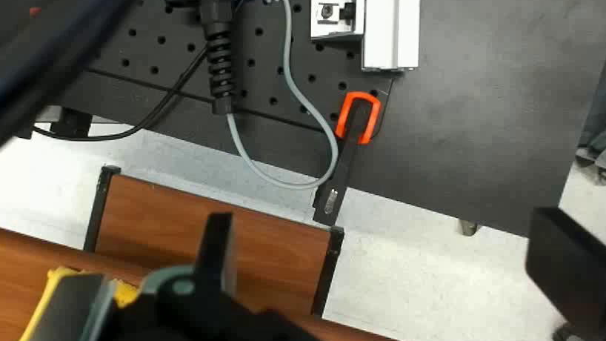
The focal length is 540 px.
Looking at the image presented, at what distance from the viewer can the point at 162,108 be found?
42.8 cm

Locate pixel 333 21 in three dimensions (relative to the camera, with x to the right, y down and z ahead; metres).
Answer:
(0.021, -0.105, 0.383)

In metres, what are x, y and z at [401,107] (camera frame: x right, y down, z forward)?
(0.073, -0.047, 0.408)

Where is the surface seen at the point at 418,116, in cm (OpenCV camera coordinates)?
(8.6, -4.0, 40.8)

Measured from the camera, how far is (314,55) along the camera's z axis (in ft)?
1.315

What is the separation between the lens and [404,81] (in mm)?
406

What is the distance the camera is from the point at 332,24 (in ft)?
1.254

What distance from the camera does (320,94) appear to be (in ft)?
1.324

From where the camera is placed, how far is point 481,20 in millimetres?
397

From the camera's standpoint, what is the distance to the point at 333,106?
1.327 feet

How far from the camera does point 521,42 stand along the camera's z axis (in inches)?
15.63

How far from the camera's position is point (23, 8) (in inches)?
17.37
